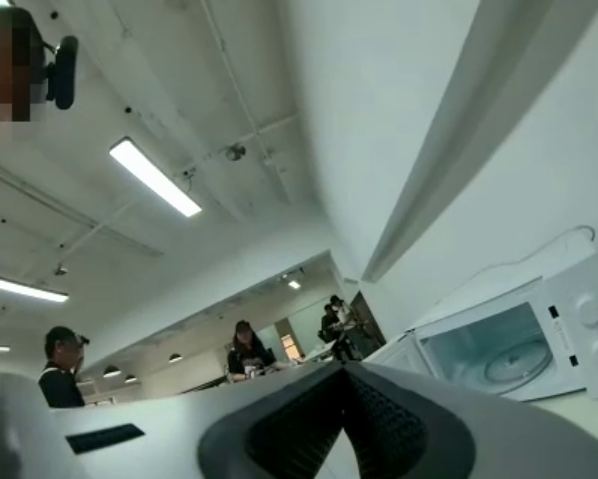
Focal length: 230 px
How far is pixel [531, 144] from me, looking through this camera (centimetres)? 38.5 cm or so.
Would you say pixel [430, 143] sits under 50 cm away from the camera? No
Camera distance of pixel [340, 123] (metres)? About 1.256 m from the camera.
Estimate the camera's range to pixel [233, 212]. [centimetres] The depth is 350.8 cm.
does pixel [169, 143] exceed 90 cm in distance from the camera Yes
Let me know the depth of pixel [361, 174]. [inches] 51.2 in, roughly.
